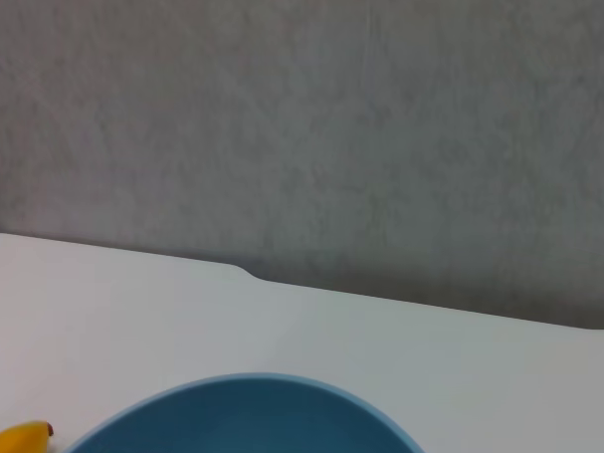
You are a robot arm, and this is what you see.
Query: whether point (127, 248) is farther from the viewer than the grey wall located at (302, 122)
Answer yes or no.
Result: yes
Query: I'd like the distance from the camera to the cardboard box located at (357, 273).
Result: not visible
